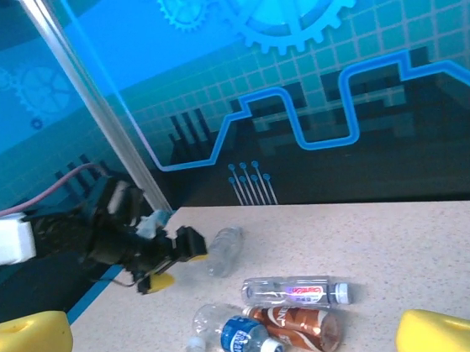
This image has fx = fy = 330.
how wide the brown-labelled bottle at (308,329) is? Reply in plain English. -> Edge to edge, the brown-labelled bottle at (308,329) spans 5.4 cm.
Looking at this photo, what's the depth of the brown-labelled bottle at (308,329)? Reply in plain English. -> The distance between the lens and the brown-labelled bottle at (308,329) is 45.4 cm.
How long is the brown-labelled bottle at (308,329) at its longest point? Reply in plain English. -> In the real world, the longest dimension of the brown-labelled bottle at (308,329) is about 11.9 cm.
